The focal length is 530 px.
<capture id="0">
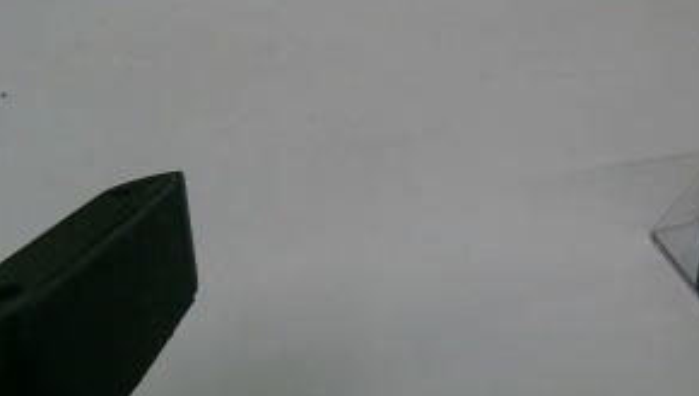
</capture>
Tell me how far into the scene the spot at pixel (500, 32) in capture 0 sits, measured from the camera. 364 millimeters
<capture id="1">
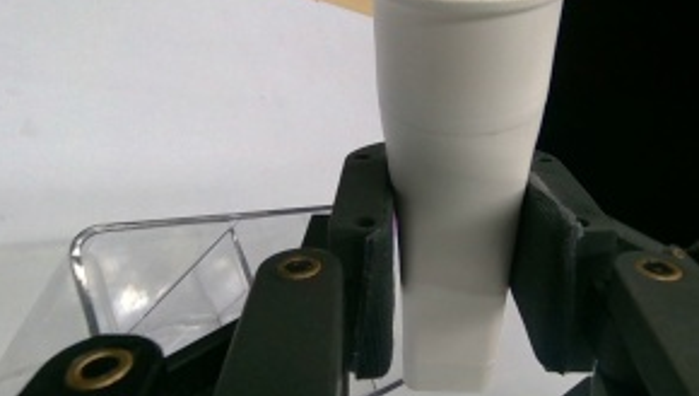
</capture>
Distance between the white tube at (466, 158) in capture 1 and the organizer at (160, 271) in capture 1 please 93 millimeters
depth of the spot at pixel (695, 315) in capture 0 223 millimeters
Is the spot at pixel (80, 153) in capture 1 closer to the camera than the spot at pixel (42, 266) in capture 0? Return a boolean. False
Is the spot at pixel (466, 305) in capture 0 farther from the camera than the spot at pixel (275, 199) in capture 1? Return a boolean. False
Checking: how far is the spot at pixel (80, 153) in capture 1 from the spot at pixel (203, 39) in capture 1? 121 millimeters
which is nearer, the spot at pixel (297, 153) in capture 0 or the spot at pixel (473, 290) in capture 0 The spot at pixel (473, 290) in capture 0
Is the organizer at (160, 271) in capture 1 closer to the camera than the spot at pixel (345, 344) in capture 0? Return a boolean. True
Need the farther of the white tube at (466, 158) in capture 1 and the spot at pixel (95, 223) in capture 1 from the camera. The spot at pixel (95, 223) in capture 1
